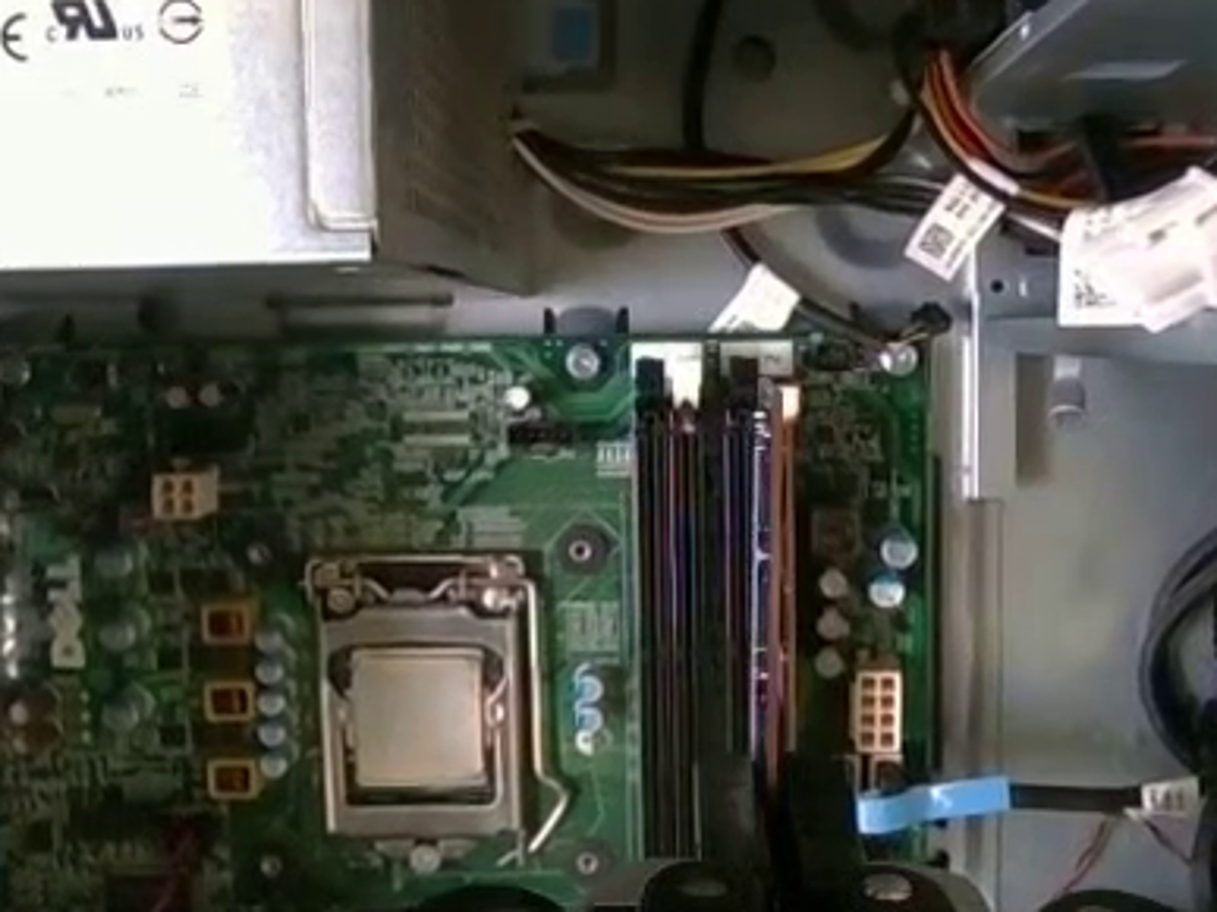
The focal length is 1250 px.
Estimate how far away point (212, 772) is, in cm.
28.5
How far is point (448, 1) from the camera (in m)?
0.195
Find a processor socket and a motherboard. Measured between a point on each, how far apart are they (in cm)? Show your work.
Processor socket: at (429, 636), depth: about 28.5 cm
Motherboard: at (316, 630), depth: about 28.8 cm
Offset across the image: about 2.7 cm
Depth offset = 28.8 - 28.5 = 0.3 cm
Distance = sqrt(offset across the image^2 + depth offset^2) = sqrt(2.7^2 + 0.3^2) = 2.7 cm
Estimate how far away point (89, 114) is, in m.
0.141
